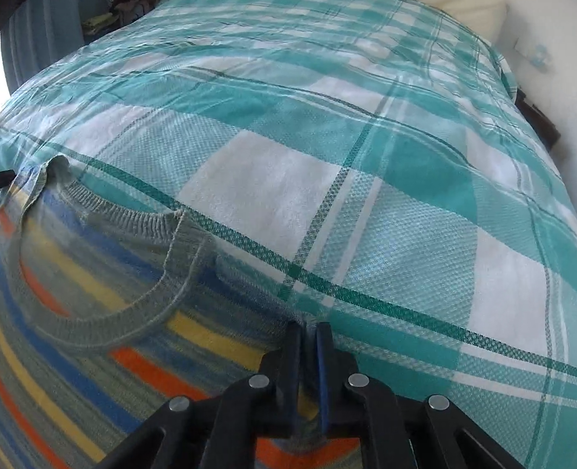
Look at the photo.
Let me know the depth of the surface at 144,320. Measure in centimetres.
~9.5 centimetres
Let me know the depth of the bed seen at 261,177. Measure in centimetres.
~14.4 centimetres
Let me know the depth of the surface at 120,292. Measure in centimetres.
~10.0 centimetres
Let me know the depth of the surface at 456,238. Measure in centimetres.
~12.9 centimetres
Let me know the depth of the surface at 179,240. Measure in centimetres.
~10.7 centimetres
Let me know the depth of the surface at 473,309. Measure in centimetres.
~10.4 centimetres
